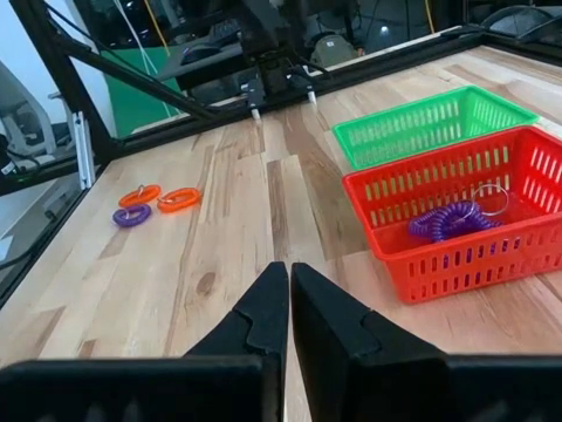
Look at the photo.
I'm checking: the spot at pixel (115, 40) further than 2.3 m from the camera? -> yes
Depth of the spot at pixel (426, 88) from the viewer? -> The spot at pixel (426, 88) sits about 60.4 cm away.
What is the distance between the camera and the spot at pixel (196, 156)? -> Around 63.1 cm.
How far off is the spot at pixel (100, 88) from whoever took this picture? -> I'd estimate 243.2 cm.
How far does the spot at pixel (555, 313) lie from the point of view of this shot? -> Roughly 24.2 cm.
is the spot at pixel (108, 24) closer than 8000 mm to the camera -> yes
